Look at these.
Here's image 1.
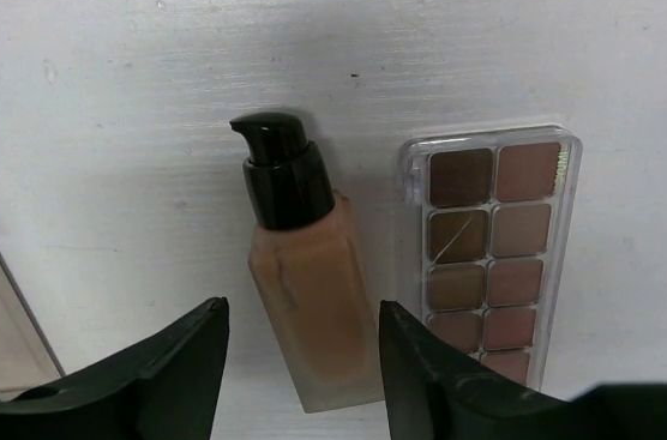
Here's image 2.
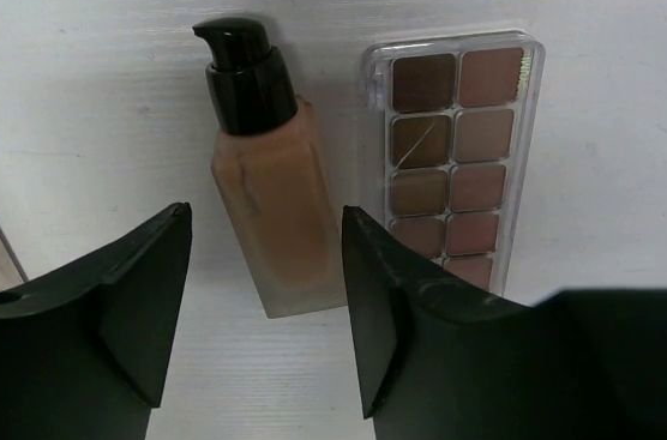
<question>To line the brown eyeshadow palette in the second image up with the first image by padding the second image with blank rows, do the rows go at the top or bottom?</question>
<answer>top</answer>
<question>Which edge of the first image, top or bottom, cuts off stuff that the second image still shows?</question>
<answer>bottom</answer>
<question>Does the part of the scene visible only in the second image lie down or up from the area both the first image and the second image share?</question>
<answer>down</answer>
